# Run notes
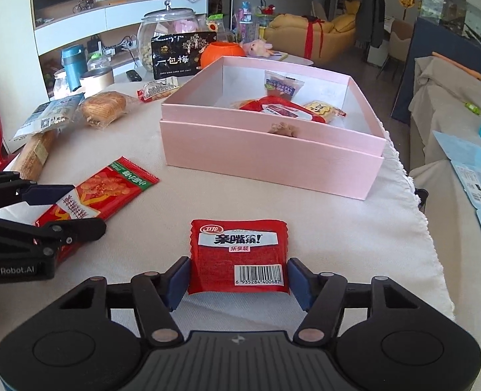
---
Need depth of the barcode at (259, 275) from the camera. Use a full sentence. The camera sees the barcode at (259, 275) at a depth of 128 mm.
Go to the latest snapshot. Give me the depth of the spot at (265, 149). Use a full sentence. The camera sees the spot at (265, 149) at a depth of 203 mm.
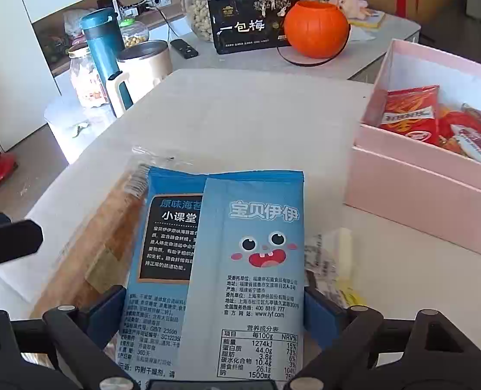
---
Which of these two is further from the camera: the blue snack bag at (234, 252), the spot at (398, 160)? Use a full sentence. From the camera's viewpoint, the farther of the blue snack bag at (234, 252) and the spot at (398, 160) is the spot at (398, 160).
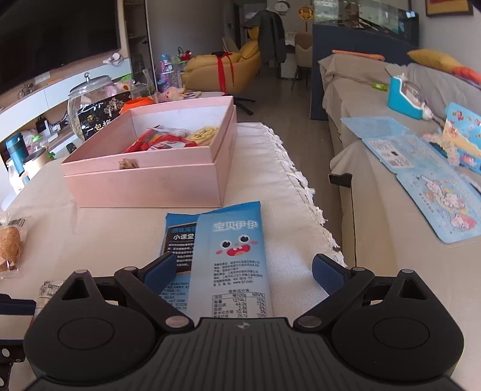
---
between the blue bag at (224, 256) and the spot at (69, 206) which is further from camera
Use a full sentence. Given the blue bag at (224, 256) and the spot at (69, 206), the farther one from the lens is the spot at (69, 206).
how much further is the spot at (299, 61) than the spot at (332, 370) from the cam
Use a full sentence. Compared with the spot at (332, 370), the spot at (299, 61) is farther from the lens by 2527 mm.
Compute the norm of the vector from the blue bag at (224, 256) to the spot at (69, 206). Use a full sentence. Measured point to point, the blue bag at (224, 256) and the spot at (69, 206) are 246 mm apart.
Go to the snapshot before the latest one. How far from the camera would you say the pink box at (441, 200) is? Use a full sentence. Along the camera's viewing axis, the pink box at (441, 200) is 175 mm out.
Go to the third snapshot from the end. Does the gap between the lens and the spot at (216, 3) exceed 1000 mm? yep
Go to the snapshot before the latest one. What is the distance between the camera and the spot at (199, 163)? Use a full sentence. Along the camera's viewing axis, the spot at (199, 163) is 273 mm out.
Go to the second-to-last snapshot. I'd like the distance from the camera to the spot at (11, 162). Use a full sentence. Judging by eye, the spot at (11, 162) is 1246 mm from the camera.
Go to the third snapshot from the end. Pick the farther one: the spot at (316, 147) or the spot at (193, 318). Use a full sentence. Checking the spot at (316, 147) against the spot at (193, 318), the farther from the camera turns out to be the spot at (316, 147).
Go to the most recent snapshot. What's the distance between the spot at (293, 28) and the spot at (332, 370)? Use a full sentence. A string stretched from the spot at (293, 28) to the spot at (332, 370) would measure 5851 mm.
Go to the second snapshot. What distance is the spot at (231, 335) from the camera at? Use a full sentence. From the lens, the spot at (231, 335) is about 112 mm away.
